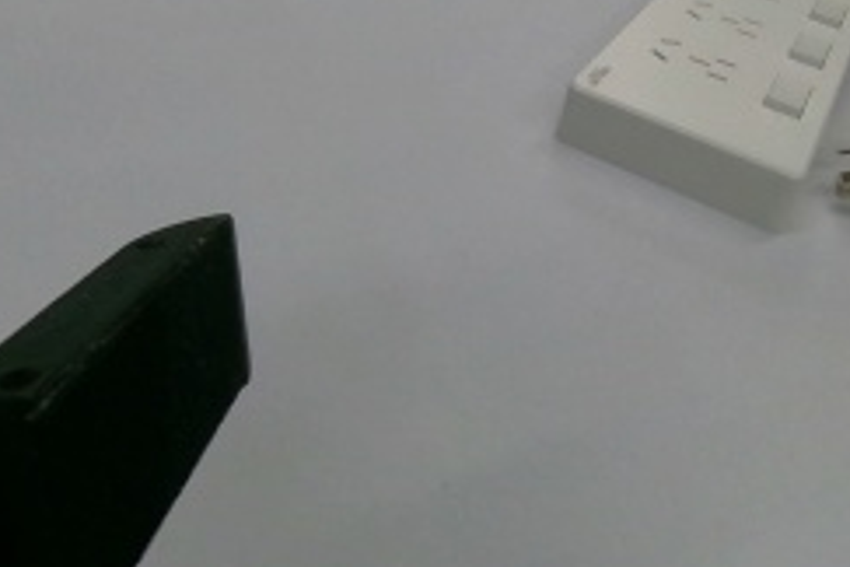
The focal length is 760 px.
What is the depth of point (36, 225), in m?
0.218
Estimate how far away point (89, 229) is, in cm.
22.0
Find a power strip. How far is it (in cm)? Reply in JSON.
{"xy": [704, 96], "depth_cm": 27.7}
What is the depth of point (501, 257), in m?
0.234
